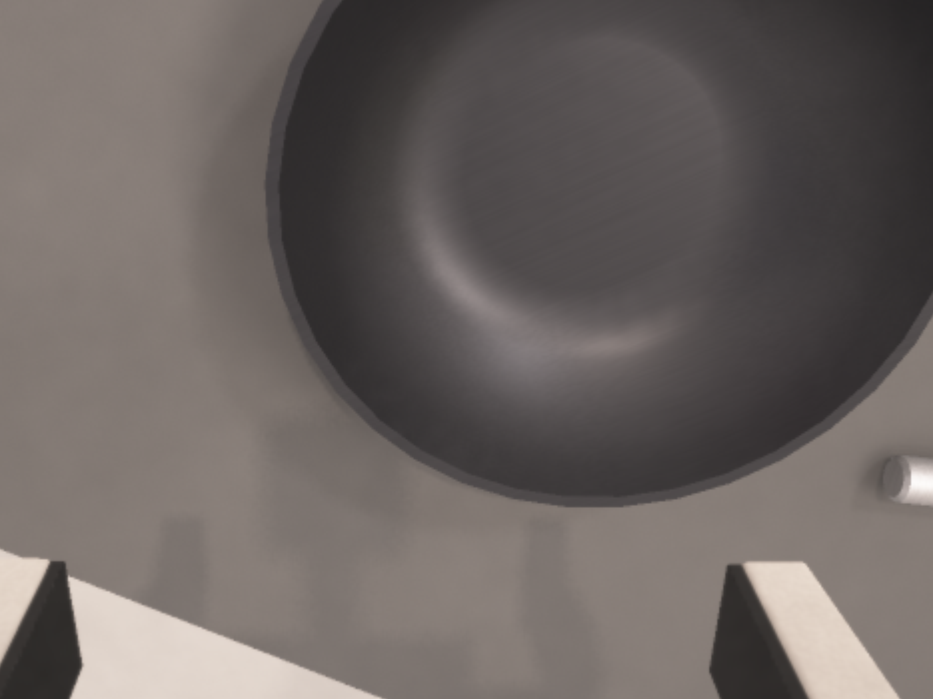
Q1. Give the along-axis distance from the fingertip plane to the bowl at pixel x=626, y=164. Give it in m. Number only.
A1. 0.133

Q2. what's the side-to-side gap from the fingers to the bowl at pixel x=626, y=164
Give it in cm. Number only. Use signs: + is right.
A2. +5.7

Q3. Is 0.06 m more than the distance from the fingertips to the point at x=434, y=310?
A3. no

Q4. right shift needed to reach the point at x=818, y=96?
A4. yes

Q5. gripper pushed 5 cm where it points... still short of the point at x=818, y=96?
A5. yes

